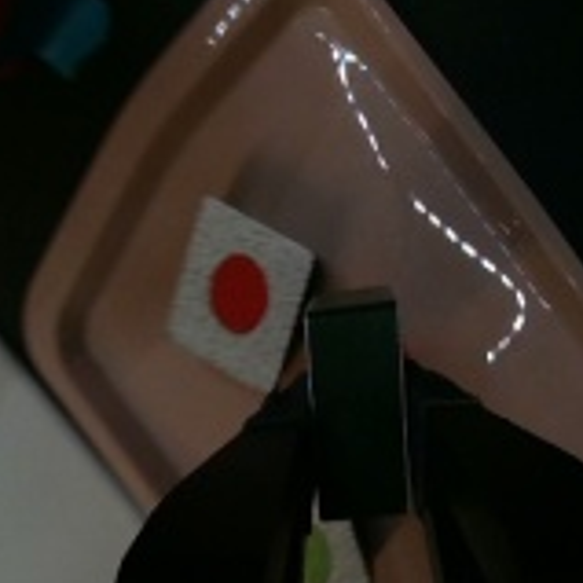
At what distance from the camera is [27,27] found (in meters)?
0.19

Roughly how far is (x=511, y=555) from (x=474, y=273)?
12.3cm

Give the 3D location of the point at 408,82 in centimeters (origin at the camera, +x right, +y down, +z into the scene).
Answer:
(3.8, -5.0, 18.4)

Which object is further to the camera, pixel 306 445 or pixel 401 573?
pixel 401 573

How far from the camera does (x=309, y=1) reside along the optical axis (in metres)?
0.19

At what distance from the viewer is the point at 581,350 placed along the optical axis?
0.19 metres

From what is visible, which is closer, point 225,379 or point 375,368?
point 375,368

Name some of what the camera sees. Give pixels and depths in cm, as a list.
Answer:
- pink tray (555,306): 18.5 cm
- dark sushi block (357,445): 11.0 cm

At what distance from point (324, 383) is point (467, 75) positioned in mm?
113

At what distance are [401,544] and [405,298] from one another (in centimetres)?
6.5

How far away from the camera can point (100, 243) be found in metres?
0.20

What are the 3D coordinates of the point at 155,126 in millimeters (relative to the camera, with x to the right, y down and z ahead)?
(-44, -40, 193)

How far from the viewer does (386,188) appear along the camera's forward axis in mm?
192

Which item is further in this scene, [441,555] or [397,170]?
[397,170]

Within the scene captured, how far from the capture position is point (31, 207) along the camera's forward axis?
209mm

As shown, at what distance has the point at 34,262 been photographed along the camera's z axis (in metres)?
0.21

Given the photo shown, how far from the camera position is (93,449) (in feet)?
0.69

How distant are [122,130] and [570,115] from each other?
14.7 cm
